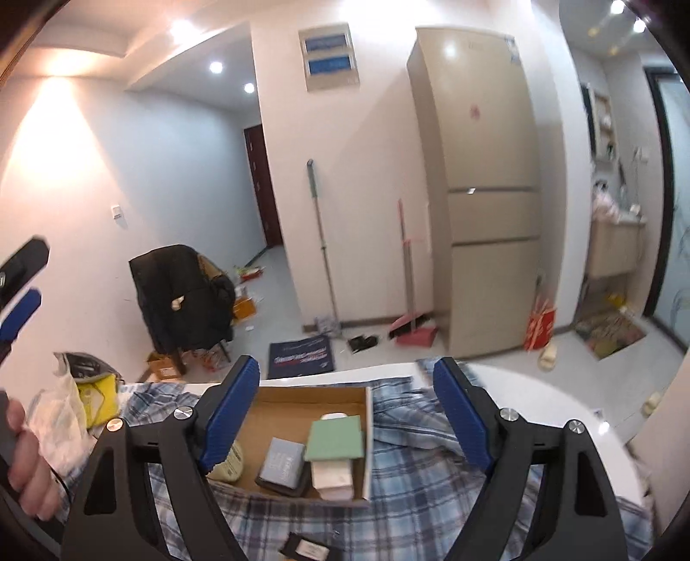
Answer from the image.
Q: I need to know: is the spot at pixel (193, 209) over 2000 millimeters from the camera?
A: Yes
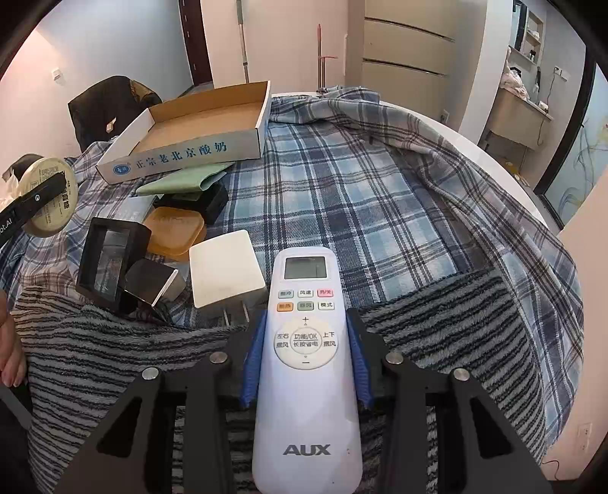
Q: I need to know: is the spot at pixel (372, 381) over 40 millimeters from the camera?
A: Yes
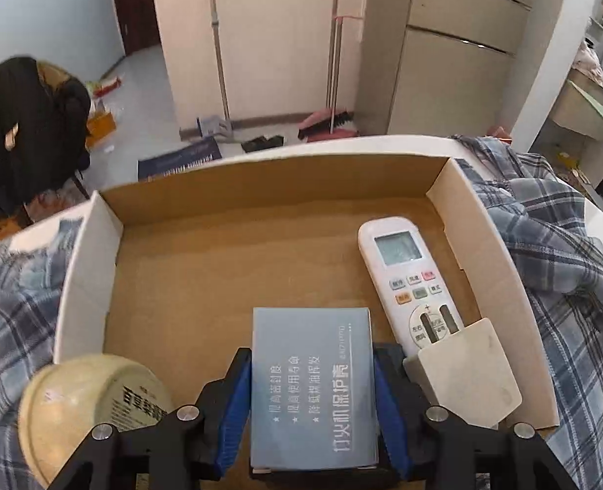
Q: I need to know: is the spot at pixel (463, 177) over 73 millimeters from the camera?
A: Yes
